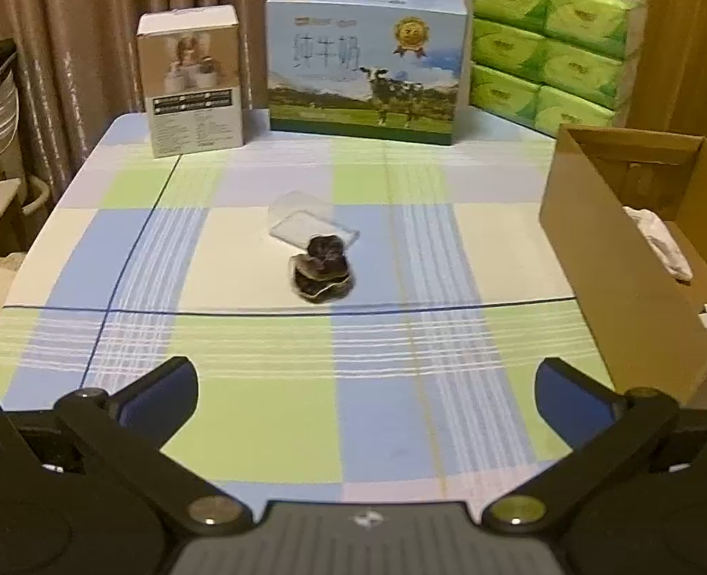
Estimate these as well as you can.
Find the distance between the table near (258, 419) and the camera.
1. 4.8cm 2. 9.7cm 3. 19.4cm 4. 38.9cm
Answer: 4. 38.9cm
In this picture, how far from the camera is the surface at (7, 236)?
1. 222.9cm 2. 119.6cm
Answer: 2. 119.6cm
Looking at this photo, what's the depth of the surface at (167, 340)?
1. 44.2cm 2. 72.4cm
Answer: 1. 44.2cm
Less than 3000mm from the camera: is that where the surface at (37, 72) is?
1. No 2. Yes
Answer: 2. Yes
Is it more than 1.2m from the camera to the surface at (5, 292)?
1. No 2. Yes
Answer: 1. No
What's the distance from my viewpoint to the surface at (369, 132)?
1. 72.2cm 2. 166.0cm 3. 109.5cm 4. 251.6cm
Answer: 1. 72.2cm
